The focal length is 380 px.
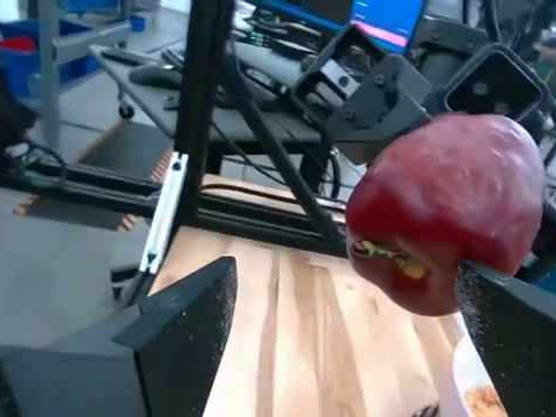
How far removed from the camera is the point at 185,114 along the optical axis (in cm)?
46.0

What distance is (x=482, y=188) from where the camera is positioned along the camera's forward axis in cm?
10.2

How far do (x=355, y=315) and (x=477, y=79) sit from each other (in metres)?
0.326

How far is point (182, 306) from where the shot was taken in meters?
0.075

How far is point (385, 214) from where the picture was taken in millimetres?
114

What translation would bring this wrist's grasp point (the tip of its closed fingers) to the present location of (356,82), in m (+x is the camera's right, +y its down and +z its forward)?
(0.023, -0.089, 0.098)

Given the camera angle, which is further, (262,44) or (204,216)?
(262,44)

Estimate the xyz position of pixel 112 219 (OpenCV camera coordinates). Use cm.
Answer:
(-21.6, 1.5, 51.9)

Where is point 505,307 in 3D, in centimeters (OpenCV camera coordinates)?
(5.1, 2.2, 7.8)

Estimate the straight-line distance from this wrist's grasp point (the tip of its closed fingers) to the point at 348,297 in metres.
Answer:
0.398

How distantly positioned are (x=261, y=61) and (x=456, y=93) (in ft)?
2.960

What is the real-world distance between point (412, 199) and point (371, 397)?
319mm

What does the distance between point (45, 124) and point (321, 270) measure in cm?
172.1

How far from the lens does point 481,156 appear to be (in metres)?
0.107

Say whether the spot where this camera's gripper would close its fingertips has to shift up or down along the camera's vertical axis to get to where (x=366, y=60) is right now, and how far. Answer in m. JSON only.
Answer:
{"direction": "up", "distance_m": 0.104}

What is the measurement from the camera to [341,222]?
592 millimetres

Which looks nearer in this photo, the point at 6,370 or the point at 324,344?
the point at 6,370

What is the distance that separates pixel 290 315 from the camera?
43.4 cm

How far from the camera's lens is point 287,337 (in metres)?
0.404

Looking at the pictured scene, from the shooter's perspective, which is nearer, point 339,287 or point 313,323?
point 313,323

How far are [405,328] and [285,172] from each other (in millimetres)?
253

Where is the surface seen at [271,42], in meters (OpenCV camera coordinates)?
(-0.017, -0.526, 1.196)

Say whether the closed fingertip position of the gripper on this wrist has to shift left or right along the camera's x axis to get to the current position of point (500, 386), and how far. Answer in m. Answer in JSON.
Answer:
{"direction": "right", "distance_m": 0.030}

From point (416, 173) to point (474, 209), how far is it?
0.78 inches

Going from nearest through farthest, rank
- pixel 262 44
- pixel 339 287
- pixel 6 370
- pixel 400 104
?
pixel 6 370
pixel 400 104
pixel 339 287
pixel 262 44

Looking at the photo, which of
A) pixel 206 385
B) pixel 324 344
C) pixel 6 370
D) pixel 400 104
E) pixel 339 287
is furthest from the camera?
pixel 339 287

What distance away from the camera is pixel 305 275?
0.505 m
